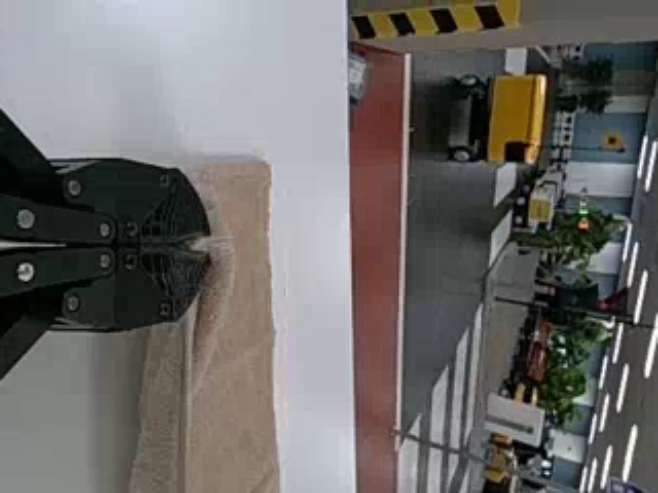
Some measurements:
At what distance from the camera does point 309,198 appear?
Approximately 56.6 centimeters
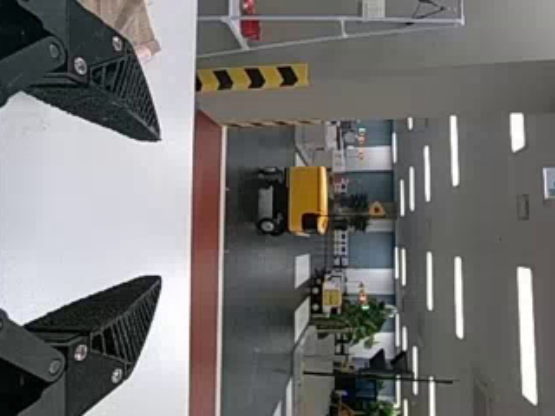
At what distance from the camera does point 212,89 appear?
Approximately 223.7 centimeters
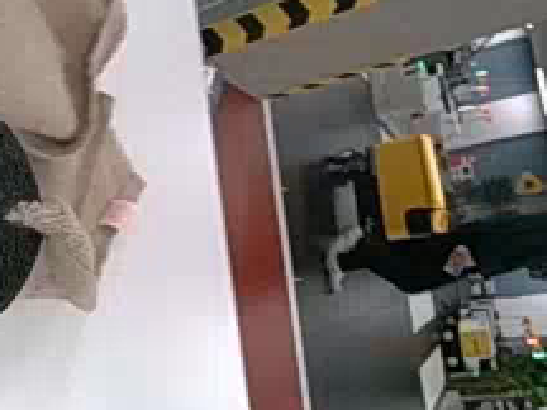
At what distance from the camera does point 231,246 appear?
Approximately 244.0 centimeters
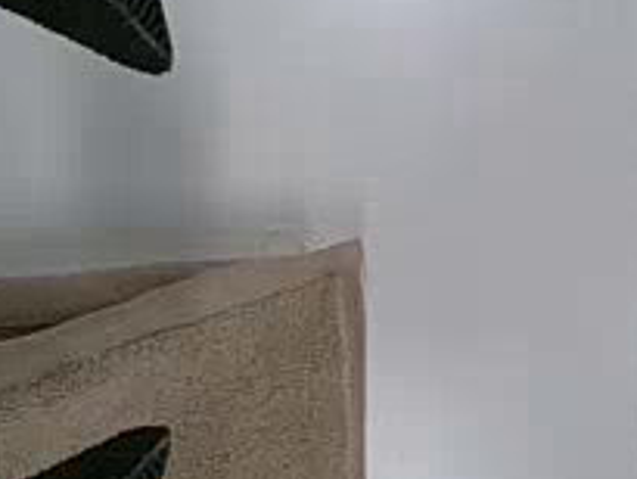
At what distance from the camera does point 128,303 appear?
Approximately 20.3 centimeters
